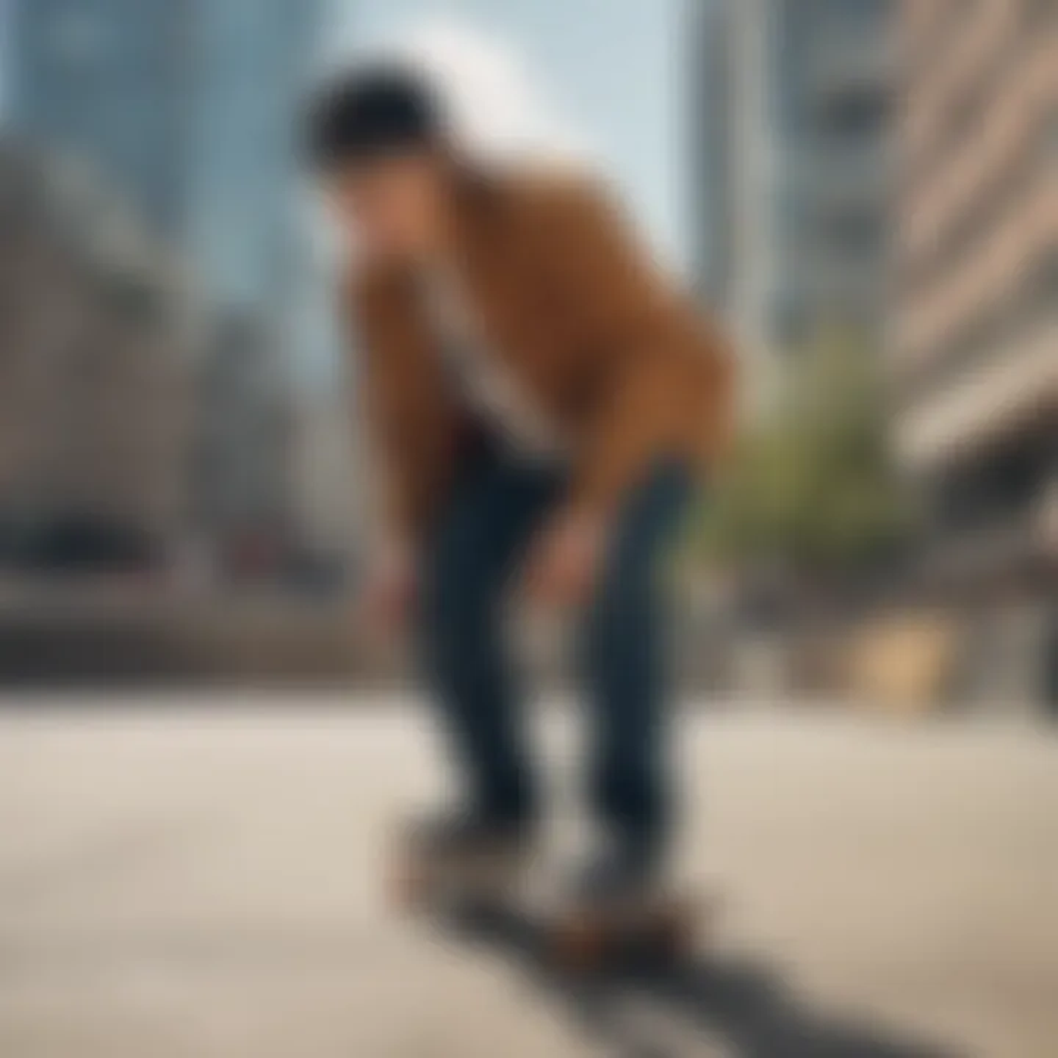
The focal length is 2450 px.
Tell me the distance from the viewpoint to the skateboard. Measure in centimeters. Number only.
Answer: 417
Need depth of the brown corduroy jacket from the camera. Measure in centimeters. Number only.
Answer: 442
Calculate the distance from the skateboard at [548, 913] to the brown corduroy jacket at [548, 346]. Measure in centimeters. Number only.
Answer: 102
I want to know how far the dark blue jeans at [606, 644] is from the skateboarder at [522, 454]. Measure in centimeters. Number only.
Answer: 44
Is the skateboarder nearer than 280 cm to the camera or not? Reply YES or NO.
Answer: NO
Can you estimate how far the point at [664, 315] is from the point at [601, 410]? Measure in centimeters. Number only.
Answer: 21
Next, the distance between the point at [400, 80] and the point at [647, 880]. Measure in centimeters. Number only.
Answer: 150
Estimate depth: the dark blue jeans. Measure in centimeters. Number only.
Answer: 429
